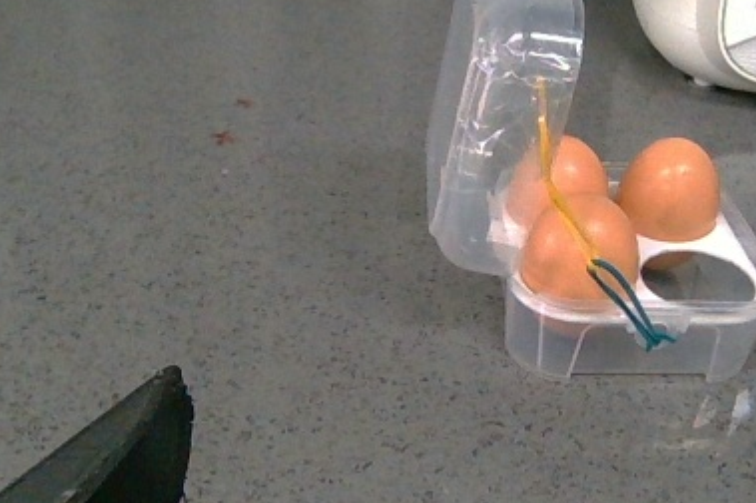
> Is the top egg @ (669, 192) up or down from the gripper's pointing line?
down
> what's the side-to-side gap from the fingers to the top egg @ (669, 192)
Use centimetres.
right: 8.0
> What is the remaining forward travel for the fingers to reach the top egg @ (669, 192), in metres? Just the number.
0.199
